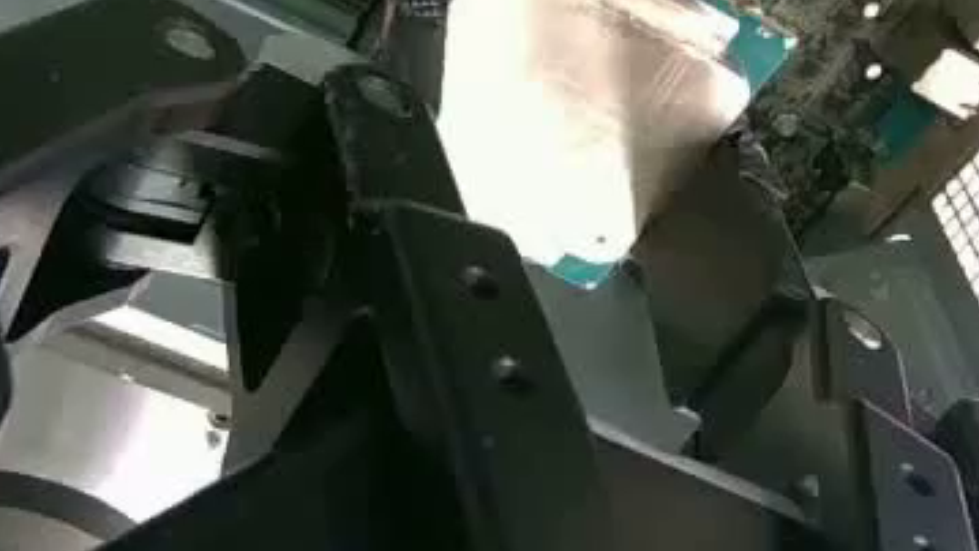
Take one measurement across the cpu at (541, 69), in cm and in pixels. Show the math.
True size ≈ 3.9 cm
Edge pixels: (449, 6), (683, 166)
Apparent size = √((683 − 449)² + (166 − 6)²) = 283 px
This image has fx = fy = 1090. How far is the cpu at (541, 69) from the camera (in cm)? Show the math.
Depth = focal length × true size ÷ apparent size = 1090 × 3.9 ÷ 283 = 15.0 cm
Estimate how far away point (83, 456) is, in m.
0.375
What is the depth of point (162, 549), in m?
0.064
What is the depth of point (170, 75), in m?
0.097
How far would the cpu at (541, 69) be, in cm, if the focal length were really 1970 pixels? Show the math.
Depth = focal length × true size ÷ apparent size = 1970 × 3.9 ÷ 283 = 27.1 cm
